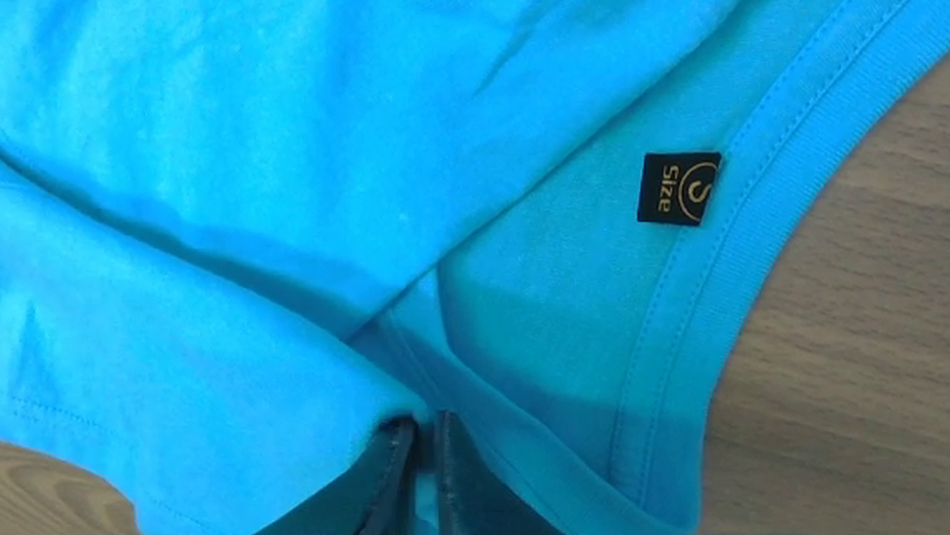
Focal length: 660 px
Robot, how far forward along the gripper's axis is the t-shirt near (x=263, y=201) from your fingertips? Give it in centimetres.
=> ~6.3 cm
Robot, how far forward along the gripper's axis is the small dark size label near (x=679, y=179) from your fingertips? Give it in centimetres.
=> ~4.3 cm
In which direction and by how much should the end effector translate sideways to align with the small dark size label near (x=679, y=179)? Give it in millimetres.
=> 58 mm right
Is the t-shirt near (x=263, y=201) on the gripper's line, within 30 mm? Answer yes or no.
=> no
